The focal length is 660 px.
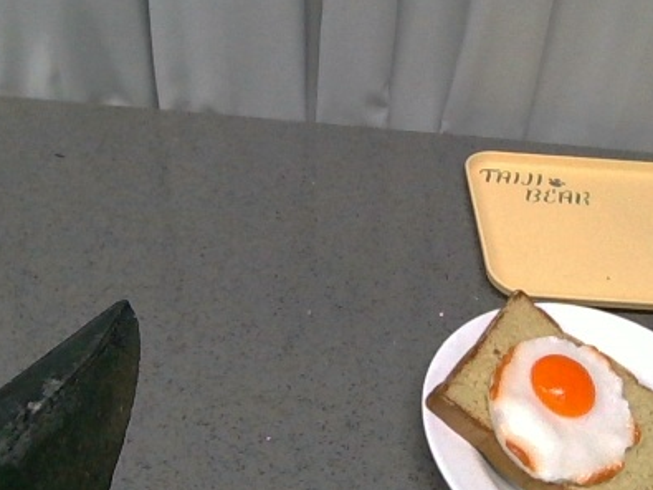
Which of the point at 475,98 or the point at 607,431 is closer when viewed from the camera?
the point at 607,431

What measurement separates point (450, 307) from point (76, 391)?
0.457m

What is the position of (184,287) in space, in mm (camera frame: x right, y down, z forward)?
(-111, 32, 526)

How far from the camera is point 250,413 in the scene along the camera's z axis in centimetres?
43.0

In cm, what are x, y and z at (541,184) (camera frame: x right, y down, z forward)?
(22.1, -6.2, 67.0)

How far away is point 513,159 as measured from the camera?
69.6 centimetres

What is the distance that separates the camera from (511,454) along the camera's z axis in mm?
348

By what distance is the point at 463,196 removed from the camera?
2.135 ft

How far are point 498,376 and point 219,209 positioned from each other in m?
0.328

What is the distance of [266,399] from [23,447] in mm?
377

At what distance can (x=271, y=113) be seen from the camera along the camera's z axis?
0.762 metres

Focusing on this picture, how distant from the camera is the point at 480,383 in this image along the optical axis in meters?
0.368

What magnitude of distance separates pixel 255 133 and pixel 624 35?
1.332ft

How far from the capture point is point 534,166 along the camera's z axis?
0.695 m

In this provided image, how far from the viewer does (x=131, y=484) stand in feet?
1.271

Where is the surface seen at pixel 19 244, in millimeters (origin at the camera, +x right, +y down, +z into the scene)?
(-258, -1, 562)

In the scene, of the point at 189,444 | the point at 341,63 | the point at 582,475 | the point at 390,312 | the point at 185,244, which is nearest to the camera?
the point at 582,475

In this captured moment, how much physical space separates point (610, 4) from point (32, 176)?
1.971 feet

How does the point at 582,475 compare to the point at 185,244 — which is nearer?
the point at 582,475

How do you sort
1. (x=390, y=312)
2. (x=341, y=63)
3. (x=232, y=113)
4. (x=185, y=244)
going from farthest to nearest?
(x=232, y=113), (x=341, y=63), (x=185, y=244), (x=390, y=312)

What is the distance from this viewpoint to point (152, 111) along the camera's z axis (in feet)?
2.517

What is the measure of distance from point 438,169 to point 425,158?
26mm

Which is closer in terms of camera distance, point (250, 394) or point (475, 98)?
point (250, 394)
